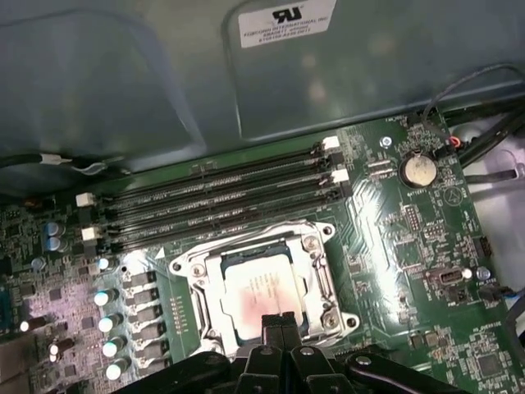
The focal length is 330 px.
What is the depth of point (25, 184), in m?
0.176
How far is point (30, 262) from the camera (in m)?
0.196
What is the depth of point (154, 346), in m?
0.184
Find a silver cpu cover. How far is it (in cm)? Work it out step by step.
Position in the image: (271, 271)
Opposite edges: (194, 313), (331, 277)
Apparent size = sqrt((331 - 194)^2 + (313 - 277)^2) = 142 px
Real size ≈ 8.3 cm
Distance from the camera = focal length * real size / apparent size = 330 * 8.3 / 142 = 19.3 cm
